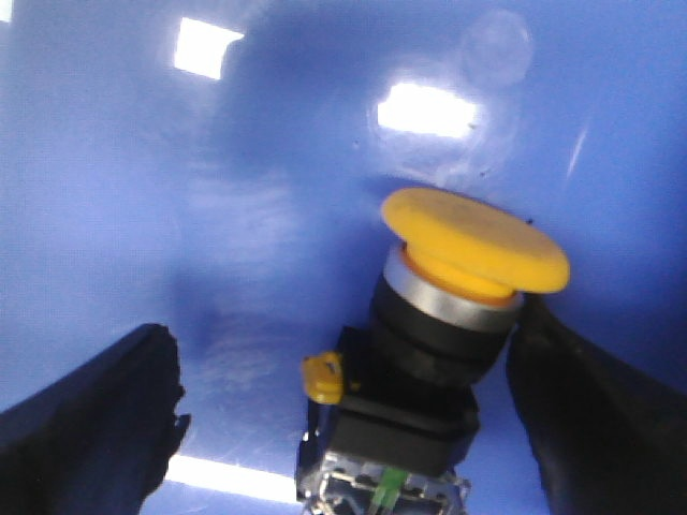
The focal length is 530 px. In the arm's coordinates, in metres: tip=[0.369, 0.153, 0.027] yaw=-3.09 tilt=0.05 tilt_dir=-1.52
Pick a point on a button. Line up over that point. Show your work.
Button: pixel (451, 323)
Where the gripper would land: (342, 386)
Error right in the image ≈ 0.019 m
Error up in the image ≈ 0.021 m
Image right, in the arm's axes = (cos(yaw), sin(yaw)) = (cos(-3.09), sin(-3.09)) = (-0.999, -0.052)
Image up, in the arm's axes = (-sin(yaw), cos(yaw)) = (0.052, -0.999)
Move = error right × image right + error up × image up = 0.019 × (-0.999, -0.052) + 0.021 × (0.052, -0.999) = (-0.018, -0.022) m
Goal = tip + move = (0.369, 0.153) + (-0.018, -0.022) = (0.351, 0.131) m
Length of the move = √((-0.018)² + (-0.022)²) = 0.028 m
Lined up to begin with (within 0.02 m)? 0.028 ≥ 0.02, so no
